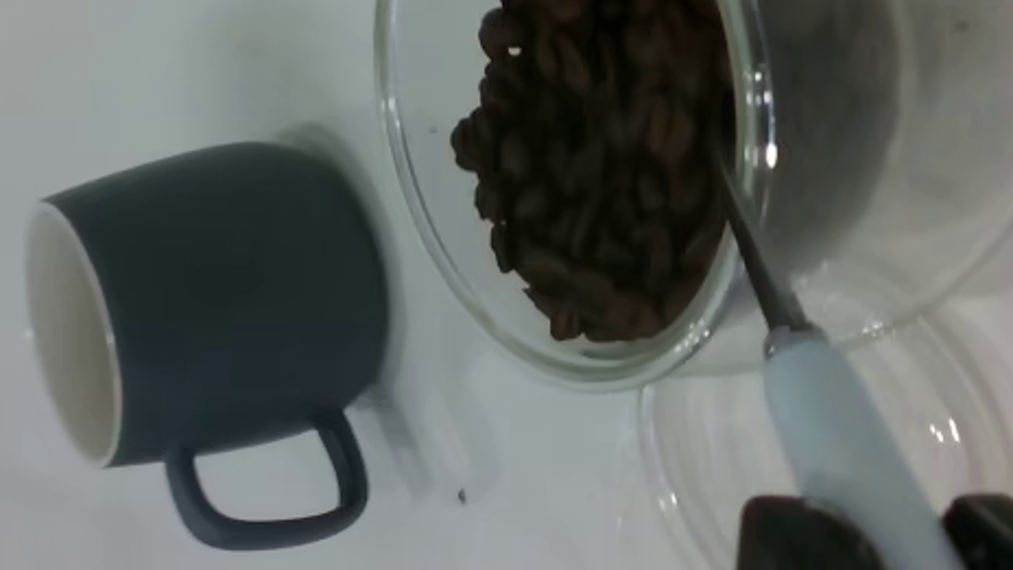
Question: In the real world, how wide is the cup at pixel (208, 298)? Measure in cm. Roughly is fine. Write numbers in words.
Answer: Eleven centimetres.

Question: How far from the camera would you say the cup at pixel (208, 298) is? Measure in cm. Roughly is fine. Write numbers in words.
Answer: Thirty-six centimetres.

